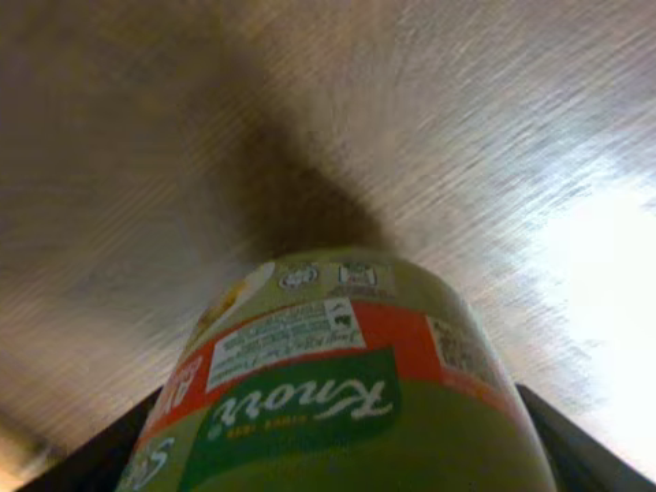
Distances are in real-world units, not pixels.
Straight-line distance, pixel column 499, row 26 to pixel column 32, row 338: 14.5 centimetres.
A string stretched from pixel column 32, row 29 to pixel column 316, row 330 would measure 8.7 centimetres.
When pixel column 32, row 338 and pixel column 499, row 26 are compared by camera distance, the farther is pixel column 32, row 338.
